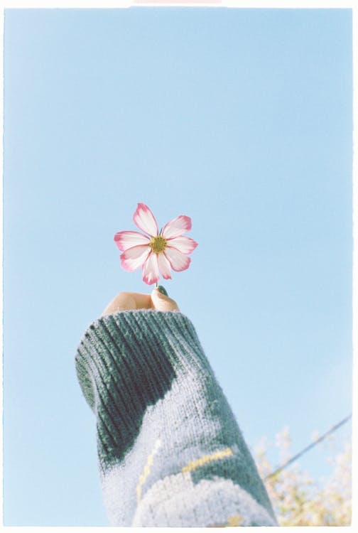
### How wide is the pink and white flower at column 155, row 246, so I know how far to open the claw in centimetres? Round it. Spell it out.
seven centimetres

### Which is more close to camera, the ribbed knit cuff or the pink and white flower at column 155, row 246?
the ribbed knit cuff

### The ribbed knit cuff — how long is it in centimetres? Round it. Spell it out.
thirteen centimetres

